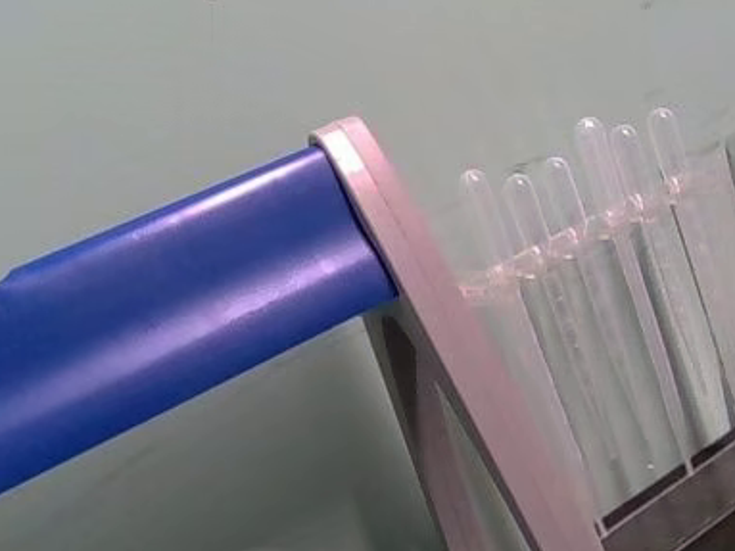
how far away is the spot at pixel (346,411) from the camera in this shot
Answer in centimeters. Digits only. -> 45.7
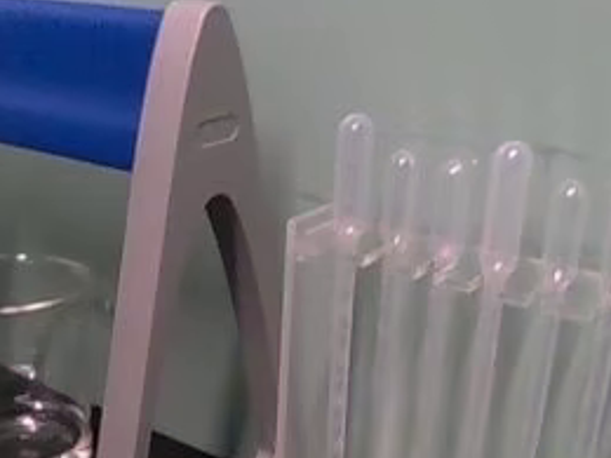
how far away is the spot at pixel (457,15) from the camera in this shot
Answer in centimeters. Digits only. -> 41.3
